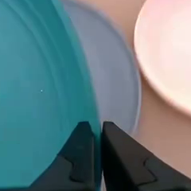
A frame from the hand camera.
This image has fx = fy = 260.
<question>ok so pixel (160, 16) and pixel (48, 95), which one is further away from the camera in this shot</question>
<answer>pixel (160, 16)</answer>
<question>Find the real distance, not the image one, between pixel (46, 61) and pixel (48, 95).</question>
<answer>1.6 cm</answer>
<question>How far is pixel (63, 79) from me, looking through this camera?</question>
<answer>11.6 cm</answer>
<question>Camera distance of pixel (81, 13)?</question>
<answer>32.5 cm</answer>
<question>Can you tell how far pixel (46, 61) is from the camera?</question>
<answer>12.0 cm</answer>
<question>What's the distance to pixel (111, 143) from the camera position?</question>
<answer>8.5 cm</answer>
<question>For this image, determine the depth of pixel (147, 12).</question>
<answer>31.6 cm</answer>
